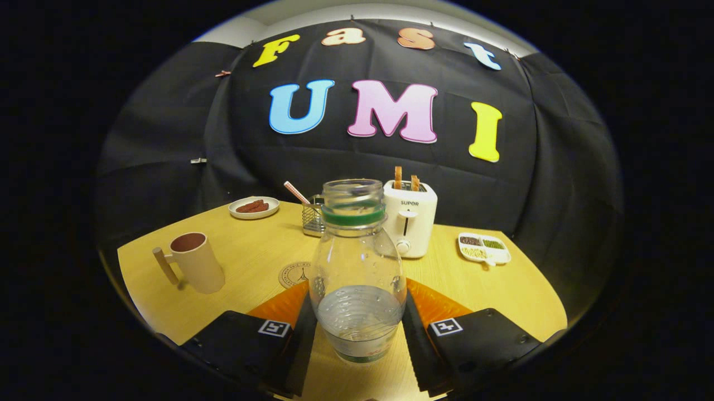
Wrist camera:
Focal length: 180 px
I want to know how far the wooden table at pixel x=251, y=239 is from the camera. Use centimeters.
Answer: 41.2 centimetres
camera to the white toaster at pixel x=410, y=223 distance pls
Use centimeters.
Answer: 36.5 centimetres
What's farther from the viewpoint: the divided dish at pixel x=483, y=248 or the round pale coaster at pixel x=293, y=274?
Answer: The divided dish
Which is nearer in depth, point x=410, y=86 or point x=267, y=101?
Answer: Point x=410, y=86
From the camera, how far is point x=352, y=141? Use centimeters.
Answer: 66.5 centimetres
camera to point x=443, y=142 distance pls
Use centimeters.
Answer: 61.9 centimetres
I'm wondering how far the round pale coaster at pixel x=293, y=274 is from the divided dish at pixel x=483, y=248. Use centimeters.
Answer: 47.0 centimetres
